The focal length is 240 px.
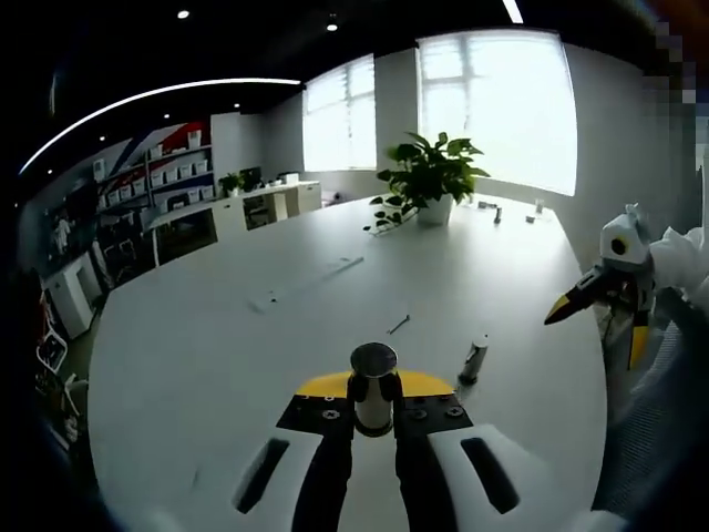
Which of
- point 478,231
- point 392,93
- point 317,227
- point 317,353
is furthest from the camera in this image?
point 392,93

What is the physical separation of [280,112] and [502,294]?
5.353 metres

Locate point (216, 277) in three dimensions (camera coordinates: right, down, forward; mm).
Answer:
(-404, 17, 528)

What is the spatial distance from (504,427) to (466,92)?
281.7cm

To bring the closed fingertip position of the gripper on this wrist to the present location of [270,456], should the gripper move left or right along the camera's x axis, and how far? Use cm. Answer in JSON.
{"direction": "left", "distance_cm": 3.1}

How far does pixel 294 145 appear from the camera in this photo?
3984 millimetres

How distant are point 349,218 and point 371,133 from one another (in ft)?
8.399

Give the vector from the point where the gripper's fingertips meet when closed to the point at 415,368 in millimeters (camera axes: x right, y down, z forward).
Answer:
(56, 66, 163)

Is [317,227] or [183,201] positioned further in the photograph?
[183,201]

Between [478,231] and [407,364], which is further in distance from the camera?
[478,231]

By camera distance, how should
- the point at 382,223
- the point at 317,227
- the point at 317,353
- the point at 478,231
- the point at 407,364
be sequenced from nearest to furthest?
the point at 407,364 → the point at 317,353 → the point at 382,223 → the point at 478,231 → the point at 317,227

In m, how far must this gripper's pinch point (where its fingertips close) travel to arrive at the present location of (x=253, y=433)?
0.191

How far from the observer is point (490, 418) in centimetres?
19.7

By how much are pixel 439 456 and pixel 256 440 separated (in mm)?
234

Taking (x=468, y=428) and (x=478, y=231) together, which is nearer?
(x=468, y=428)

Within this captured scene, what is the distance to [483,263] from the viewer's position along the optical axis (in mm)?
551

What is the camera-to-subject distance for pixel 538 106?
4.627 feet

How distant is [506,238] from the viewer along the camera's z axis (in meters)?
0.732

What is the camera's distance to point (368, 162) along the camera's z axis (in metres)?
3.115

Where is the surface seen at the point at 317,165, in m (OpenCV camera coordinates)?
(-0.915, -1.867, 3.790)

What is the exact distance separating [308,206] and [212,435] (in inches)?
128.49

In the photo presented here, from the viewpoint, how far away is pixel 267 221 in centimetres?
385.7

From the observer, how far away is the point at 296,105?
11.698ft

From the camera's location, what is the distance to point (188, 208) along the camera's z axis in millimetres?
2491

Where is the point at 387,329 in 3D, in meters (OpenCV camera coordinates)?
(0.028, 0.090, 0.352)

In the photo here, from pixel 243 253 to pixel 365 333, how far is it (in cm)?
54.4

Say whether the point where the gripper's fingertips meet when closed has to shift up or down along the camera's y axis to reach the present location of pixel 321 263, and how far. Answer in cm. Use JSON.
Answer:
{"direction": "up", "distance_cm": 7.9}
